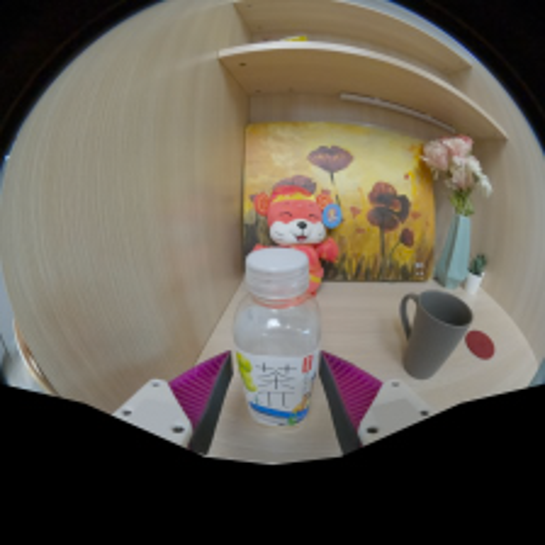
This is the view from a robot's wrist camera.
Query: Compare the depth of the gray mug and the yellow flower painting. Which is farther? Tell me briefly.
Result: My answer is the yellow flower painting.
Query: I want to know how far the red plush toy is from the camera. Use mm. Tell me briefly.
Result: It's roughly 380 millimeters from the lens.
